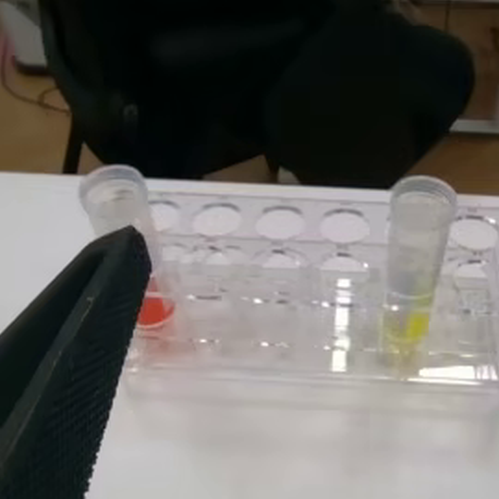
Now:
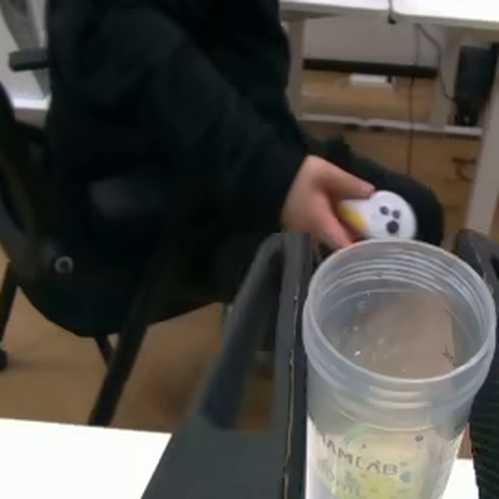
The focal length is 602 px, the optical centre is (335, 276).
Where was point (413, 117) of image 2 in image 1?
out of view
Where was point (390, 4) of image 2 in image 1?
out of view
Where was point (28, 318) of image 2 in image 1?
hidden
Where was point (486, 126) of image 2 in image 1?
out of view
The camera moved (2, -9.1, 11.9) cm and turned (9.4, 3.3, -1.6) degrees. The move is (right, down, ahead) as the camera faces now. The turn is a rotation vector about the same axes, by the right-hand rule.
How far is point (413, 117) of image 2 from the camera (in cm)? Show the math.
In image 1: out of view, so can't triangulate
Estimated depth ≈ 262.8 cm
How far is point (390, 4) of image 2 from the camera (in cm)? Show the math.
In image 1: out of view, so can't triangulate
Estimated depth ≈ 127.4 cm
